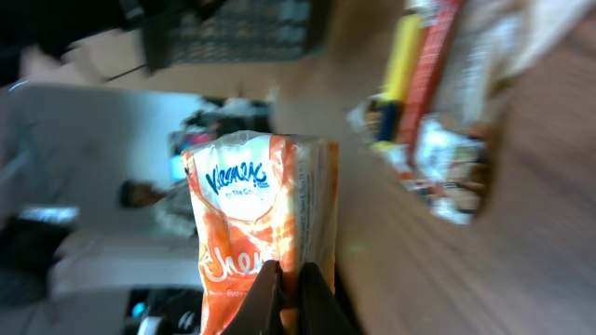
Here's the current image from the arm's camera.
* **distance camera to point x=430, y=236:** 263 millimeters
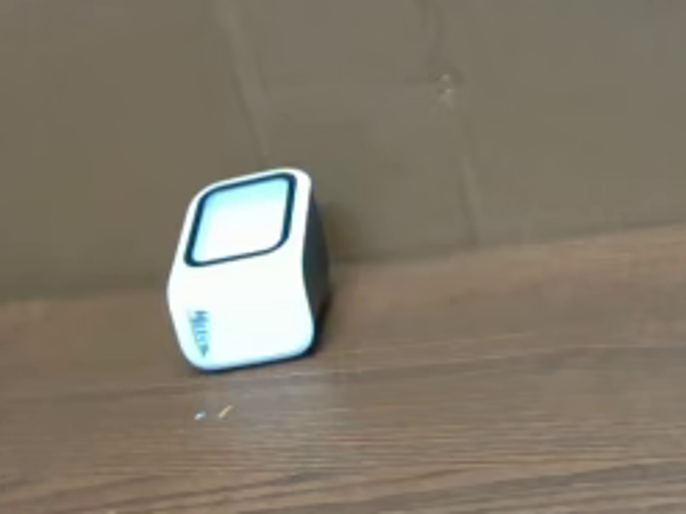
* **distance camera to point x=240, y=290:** 550 millimeters
